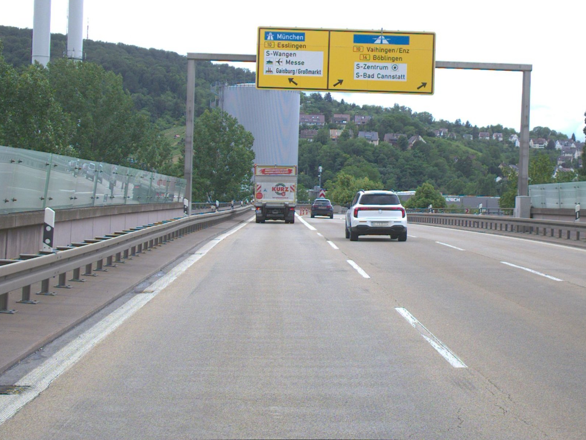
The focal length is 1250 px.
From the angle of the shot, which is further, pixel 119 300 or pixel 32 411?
pixel 119 300

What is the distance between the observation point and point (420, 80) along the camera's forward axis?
5622 cm

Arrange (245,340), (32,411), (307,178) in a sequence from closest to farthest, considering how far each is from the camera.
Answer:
1. (32,411)
2. (245,340)
3. (307,178)

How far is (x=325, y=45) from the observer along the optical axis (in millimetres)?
56155

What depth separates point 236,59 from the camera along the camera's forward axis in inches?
2218

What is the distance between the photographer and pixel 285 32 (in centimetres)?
5620

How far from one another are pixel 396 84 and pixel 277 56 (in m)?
5.46

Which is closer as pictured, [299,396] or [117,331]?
[299,396]

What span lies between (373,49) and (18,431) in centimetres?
4917

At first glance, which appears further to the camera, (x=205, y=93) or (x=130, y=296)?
(x=205, y=93)

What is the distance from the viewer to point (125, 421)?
8543 mm

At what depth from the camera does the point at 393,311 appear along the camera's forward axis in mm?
16785

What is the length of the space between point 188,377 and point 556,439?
12.4 ft

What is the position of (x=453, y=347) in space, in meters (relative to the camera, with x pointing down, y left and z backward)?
(1.31, -1.65, -12.93)

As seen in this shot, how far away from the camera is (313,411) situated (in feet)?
29.8

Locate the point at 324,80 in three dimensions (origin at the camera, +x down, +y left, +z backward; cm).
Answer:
(-622, -141, -5623)

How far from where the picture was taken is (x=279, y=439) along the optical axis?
26.4 feet

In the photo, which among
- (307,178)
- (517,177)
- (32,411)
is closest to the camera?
(32,411)

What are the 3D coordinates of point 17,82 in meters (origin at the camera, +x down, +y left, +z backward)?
(-6.33, 12.80, -58.24)

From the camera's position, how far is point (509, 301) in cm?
1876

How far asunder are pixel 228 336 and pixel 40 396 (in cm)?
432

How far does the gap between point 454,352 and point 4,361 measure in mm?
4421

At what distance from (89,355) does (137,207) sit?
21.4 meters
